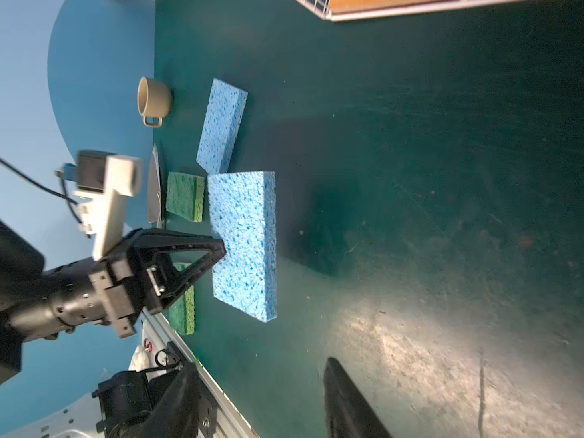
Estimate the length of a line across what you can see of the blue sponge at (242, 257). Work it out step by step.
Physical span ≈ 11.7 cm
Edge pixels: (241, 172), (243, 311)
Apparent span = sqrt((243 - 241)^2 + (311 - 172)^2) = 139 px
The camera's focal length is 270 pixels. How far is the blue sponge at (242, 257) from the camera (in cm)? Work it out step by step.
Depth = focal length * physical span / apparent span = 270 * 11.7 / 139 = 22.7 cm
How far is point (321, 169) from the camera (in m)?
0.263
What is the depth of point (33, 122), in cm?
55.8
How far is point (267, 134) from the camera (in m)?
0.322
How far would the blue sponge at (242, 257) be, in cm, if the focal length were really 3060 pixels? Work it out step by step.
Depth = focal length * physical span / apparent span = 3060 * 11.7 / 139 = 257.6 cm
